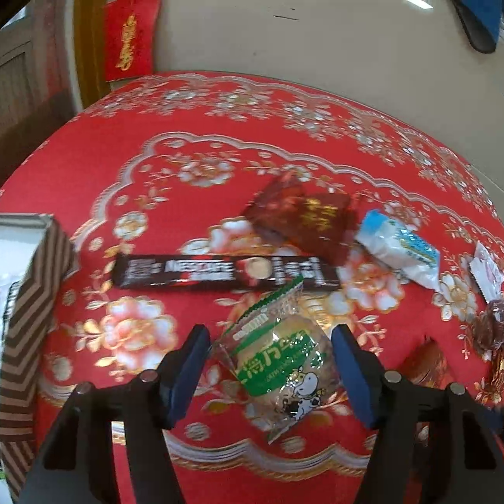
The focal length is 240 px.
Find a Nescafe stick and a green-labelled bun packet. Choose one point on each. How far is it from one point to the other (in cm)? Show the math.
Nescafe stick: pixel (226, 271), depth: about 13.7 cm
Green-labelled bun packet: pixel (284, 360), depth: about 9.7 cm
Offset across the image: about 4.9 cm
Depth offset = 13.7 - 9.7 = 4.0 cm
Total distance = sqrt(offset across the image^2 + depth offset^2) = sqrt(4.9^2 + 4.0^2) = 6.3 cm
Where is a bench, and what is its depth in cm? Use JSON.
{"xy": [78, 186], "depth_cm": 16.4}
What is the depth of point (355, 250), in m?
0.177
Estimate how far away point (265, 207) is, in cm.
15.7
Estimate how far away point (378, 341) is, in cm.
14.2
